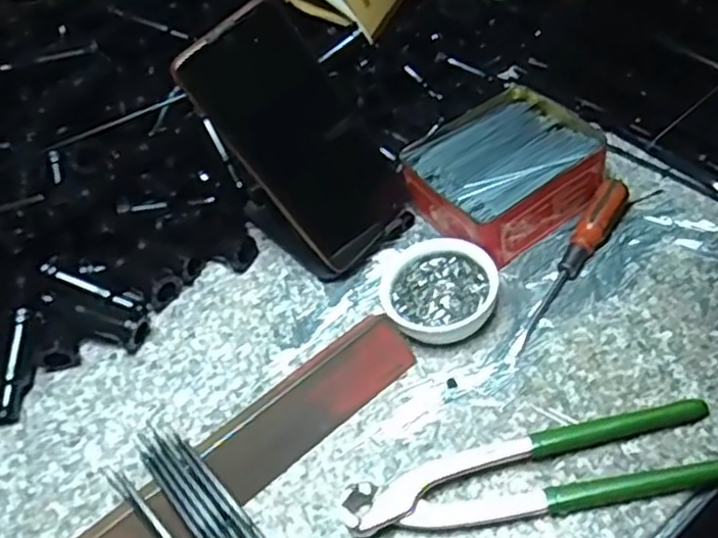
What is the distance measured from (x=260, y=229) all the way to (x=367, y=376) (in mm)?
168

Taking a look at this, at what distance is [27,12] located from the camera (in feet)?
1.936

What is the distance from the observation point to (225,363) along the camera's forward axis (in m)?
0.478

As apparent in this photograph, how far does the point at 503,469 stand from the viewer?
0.388 metres

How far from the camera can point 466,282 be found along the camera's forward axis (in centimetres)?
46.5

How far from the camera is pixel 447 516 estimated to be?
0.374 meters

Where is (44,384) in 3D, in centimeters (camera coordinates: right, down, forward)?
(-19.7, 7.2, 50.0)

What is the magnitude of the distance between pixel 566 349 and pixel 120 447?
0.271 metres

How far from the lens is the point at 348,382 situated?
435mm

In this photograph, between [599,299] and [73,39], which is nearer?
[599,299]

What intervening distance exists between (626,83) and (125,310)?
409 millimetres

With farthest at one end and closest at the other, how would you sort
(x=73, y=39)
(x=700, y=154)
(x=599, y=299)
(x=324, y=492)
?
(x=73, y=39) > (x=700, y=154) > (x=599, y=299) > (x=324, y=492)

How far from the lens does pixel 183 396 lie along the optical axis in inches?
18.44

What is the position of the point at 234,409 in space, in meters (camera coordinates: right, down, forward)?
(-0.073, 0.084, 0.455)

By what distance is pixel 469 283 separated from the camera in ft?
1.520

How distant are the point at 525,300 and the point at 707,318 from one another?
114 millimetres

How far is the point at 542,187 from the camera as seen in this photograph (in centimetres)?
46.4

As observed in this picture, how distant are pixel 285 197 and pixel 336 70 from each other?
0.580ft

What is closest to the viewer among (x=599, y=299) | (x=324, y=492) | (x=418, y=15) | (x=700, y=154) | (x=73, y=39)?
(x=324, y=492)

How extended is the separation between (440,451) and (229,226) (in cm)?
22.6

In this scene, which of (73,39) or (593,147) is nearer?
(593,147)

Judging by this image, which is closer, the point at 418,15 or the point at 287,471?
the point at 287,471

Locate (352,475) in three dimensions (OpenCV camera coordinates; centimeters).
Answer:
(-0.2, 11.4, 40.8)
